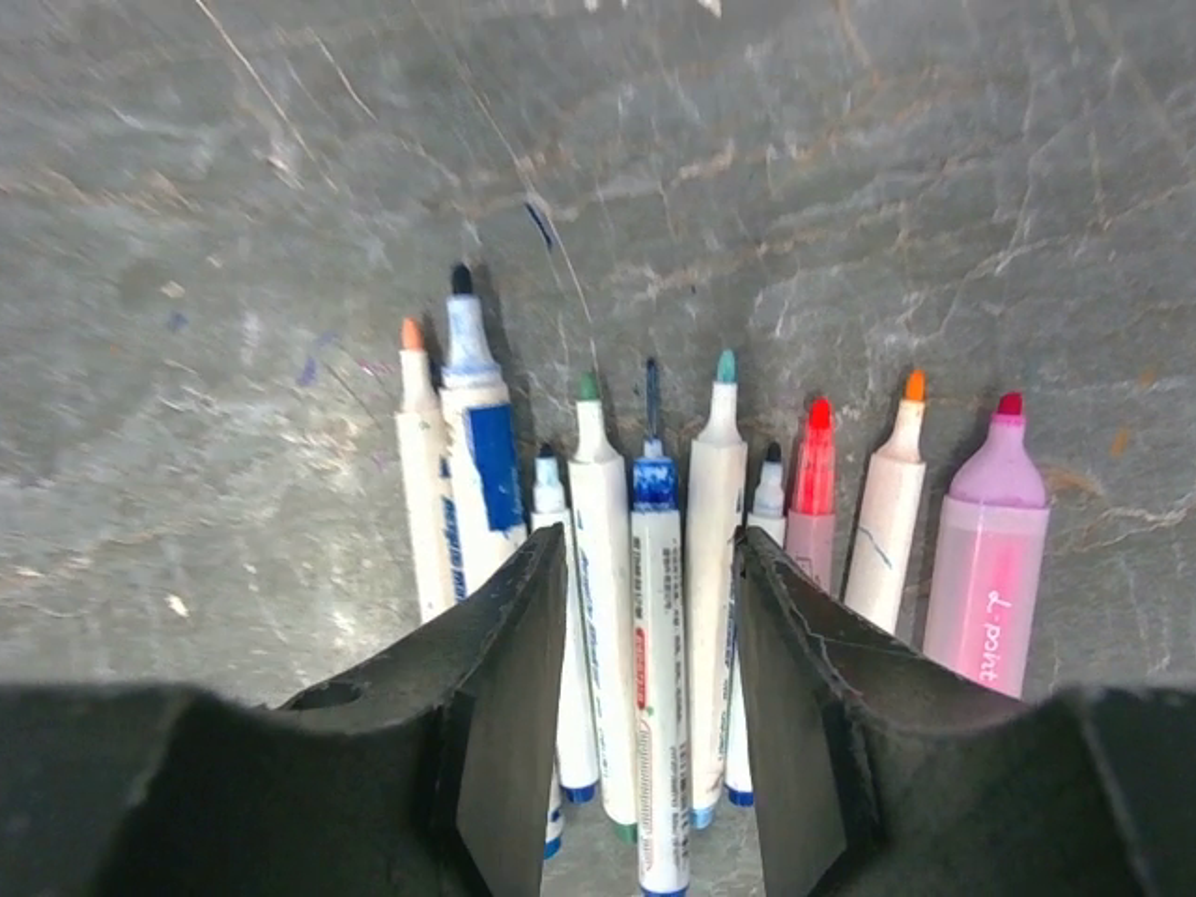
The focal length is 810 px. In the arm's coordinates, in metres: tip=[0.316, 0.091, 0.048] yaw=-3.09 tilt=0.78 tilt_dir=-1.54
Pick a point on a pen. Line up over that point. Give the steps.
Pen: pixel (714, 486)
Going straight down, the gripper lands at: (649, 512)
Offset right in the picture ~ 0.014 m
Offset up in the picture ~ 0.005 m
Picture right, in the arm's axes = (cos(yaw), sin(yaw)) = (cos(-3.09), sin(-3.09)) = (-0.999, -0.052)
Picture up, in the arm's axes = (-sin(yaw), cos(yaw)) = (0.052, -0.999)
Move = offset right * picture right + offset up * picture up = 0.014 * (-0.999, -0.052) + 0.005 * (0.052, -0.999) = (-0.014, -0.006) m
New position = tip + move = (0.316, 0.091) + (-0.014, -0.006) = (0.302, 0.085) m
Length of the move = sqrt((-0.014)**2 + (-0.006)**2) = 0.015 m
Lined up to begin with (within 0.02 m)? 0.015 < 0.02, so yes
